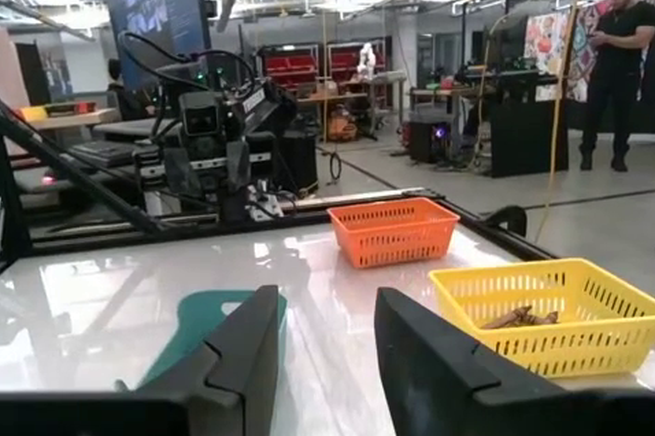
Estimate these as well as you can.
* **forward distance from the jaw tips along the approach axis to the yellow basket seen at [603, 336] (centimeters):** 18
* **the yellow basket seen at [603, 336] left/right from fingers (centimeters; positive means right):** 22
